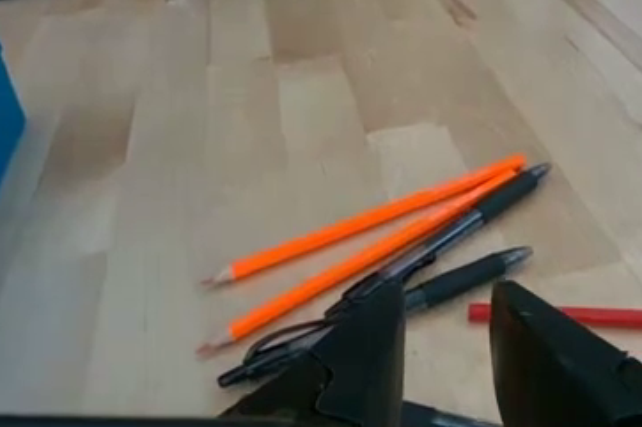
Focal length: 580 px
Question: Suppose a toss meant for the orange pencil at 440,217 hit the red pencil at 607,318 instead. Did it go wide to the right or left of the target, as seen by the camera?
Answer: Right.

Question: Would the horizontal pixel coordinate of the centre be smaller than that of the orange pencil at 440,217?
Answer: Yes.

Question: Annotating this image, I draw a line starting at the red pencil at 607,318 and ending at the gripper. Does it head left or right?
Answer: Left.

